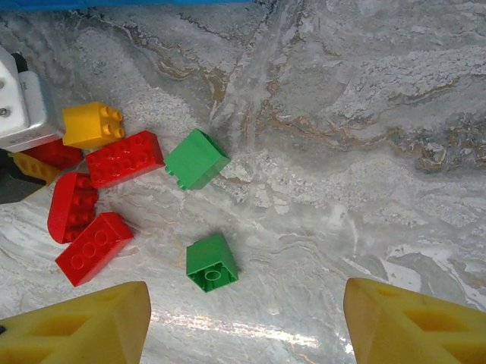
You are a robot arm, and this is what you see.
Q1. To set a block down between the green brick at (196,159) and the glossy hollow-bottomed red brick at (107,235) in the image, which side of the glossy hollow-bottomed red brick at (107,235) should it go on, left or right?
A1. Right.

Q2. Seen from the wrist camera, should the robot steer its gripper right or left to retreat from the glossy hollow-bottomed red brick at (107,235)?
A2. Right.

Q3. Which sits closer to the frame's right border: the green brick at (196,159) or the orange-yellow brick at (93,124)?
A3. The green brick.

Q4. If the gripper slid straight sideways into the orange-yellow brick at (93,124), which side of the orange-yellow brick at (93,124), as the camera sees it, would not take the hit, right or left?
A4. Left.

